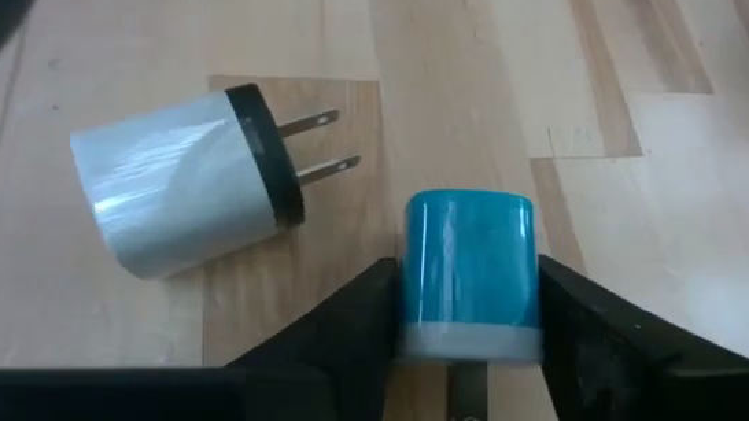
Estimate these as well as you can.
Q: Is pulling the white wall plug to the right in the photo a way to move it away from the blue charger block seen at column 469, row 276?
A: no
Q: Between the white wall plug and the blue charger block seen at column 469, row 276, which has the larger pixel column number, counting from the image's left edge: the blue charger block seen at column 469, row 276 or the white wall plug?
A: the blue charger block
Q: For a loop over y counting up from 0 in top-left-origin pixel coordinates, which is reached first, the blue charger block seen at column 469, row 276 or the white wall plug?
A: the white wall plug
